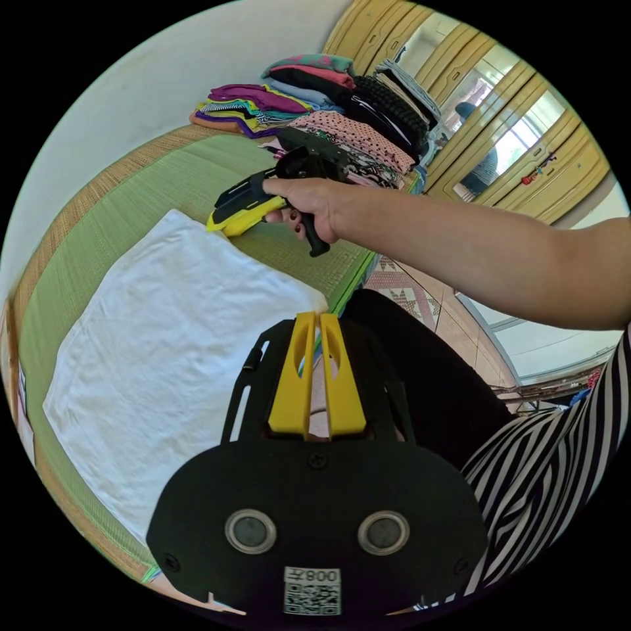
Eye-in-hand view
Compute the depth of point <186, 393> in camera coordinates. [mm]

roughly 214 millimeters

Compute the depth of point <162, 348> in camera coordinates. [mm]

roughly 223 millimeters

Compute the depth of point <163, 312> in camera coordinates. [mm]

roughly 240 millimeters

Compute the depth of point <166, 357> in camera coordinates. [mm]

roughly 221 millimeters

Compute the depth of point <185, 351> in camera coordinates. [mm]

roughly 233 millimeters

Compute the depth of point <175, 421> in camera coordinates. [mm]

roughly 194 millimeters

